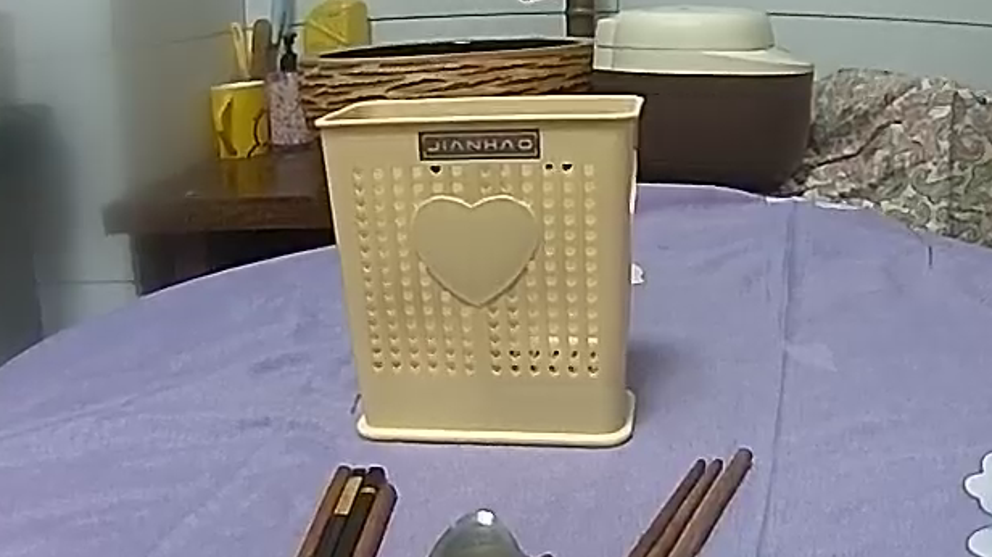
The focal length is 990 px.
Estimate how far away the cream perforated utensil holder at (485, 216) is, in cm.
45.1
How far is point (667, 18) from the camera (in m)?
0.962
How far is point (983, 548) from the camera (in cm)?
36.6
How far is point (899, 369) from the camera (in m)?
0.536
